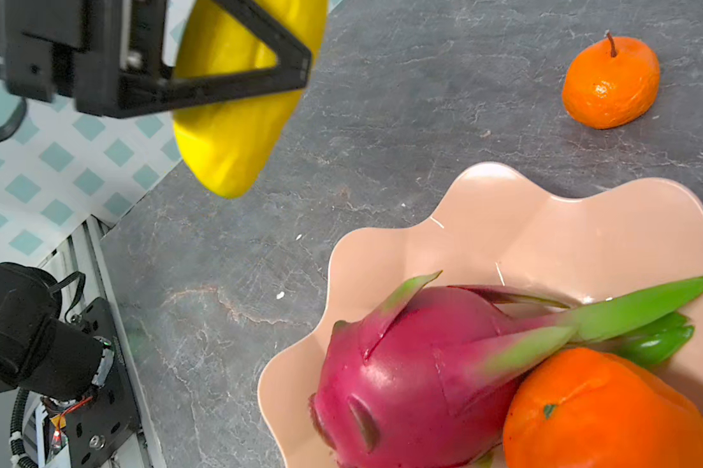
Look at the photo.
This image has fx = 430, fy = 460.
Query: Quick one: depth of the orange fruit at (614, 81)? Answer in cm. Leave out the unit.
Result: 28.8
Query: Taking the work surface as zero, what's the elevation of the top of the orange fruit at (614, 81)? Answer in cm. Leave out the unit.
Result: 4.3
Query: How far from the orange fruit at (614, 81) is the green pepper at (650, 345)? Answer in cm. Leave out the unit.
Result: 17.8
